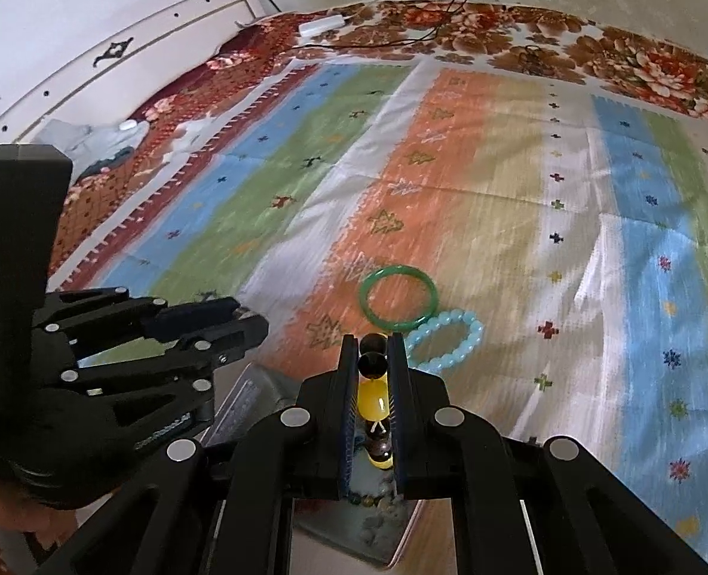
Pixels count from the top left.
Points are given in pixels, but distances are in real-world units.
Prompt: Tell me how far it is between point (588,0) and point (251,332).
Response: Approximately 1.121 m.

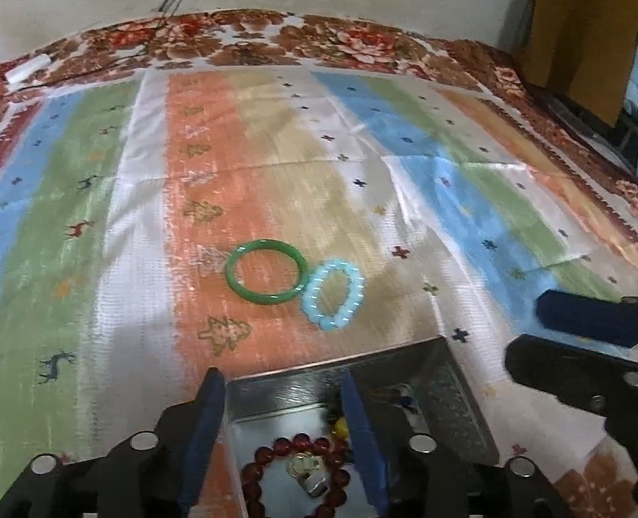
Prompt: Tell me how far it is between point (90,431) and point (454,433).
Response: Approximately 0.243 m.

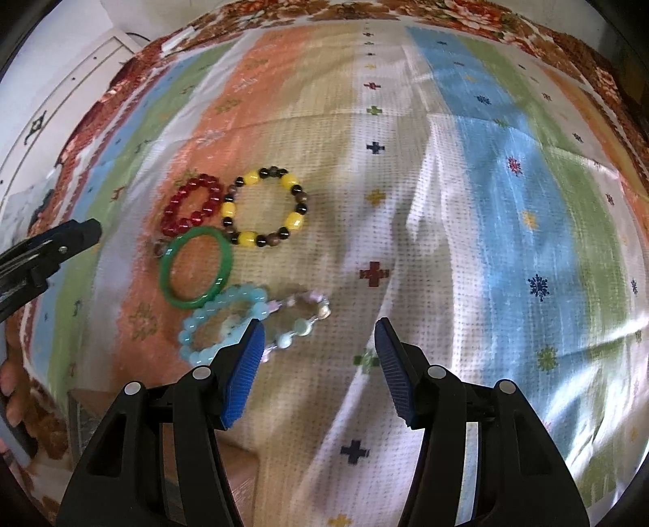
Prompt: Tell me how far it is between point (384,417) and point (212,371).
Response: Approximately 0.102 m.

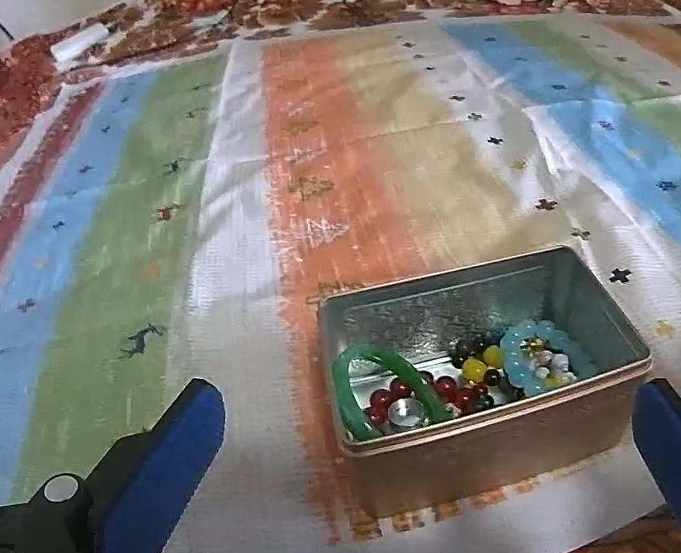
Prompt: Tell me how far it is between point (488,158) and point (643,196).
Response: Approximately 0.154 m.

